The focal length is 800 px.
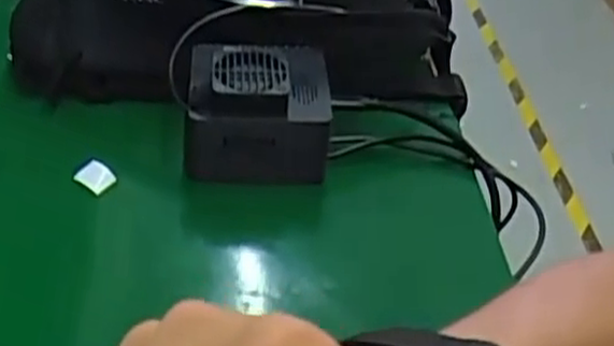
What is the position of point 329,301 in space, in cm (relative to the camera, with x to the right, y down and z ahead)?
(1.1, 6.1, 39.0)

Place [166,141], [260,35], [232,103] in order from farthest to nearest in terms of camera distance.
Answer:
[166,141] → [260,35] → [232,103]

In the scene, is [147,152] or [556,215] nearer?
[147,152]

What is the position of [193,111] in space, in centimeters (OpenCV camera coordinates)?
(-6.0, -3.3, 42.0)

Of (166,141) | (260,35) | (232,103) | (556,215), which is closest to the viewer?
(232,103)

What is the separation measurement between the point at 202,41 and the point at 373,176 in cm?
12.8

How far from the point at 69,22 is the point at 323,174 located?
6.91 inches

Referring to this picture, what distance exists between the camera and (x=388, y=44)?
505mm

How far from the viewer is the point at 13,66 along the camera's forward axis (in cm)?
47.8

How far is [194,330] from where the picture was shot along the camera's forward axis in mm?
152

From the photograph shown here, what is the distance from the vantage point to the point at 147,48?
1.631 ft

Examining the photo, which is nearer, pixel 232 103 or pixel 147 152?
pixel 232 103

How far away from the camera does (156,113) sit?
501 mm

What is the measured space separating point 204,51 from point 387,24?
113 mm

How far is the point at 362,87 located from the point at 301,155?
116 mm

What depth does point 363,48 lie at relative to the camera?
1.638ft

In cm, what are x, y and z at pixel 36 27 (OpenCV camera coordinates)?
(-15.5, -8.3, 45.0)

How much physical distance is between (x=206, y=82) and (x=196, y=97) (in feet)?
0.04

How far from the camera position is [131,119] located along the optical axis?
50.5 centimetres

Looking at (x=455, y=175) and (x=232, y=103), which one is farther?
(x=455, y=175)

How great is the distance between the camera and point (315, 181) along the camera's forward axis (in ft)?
1.49

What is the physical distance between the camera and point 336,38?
482 mm

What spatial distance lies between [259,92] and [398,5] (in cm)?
24.0
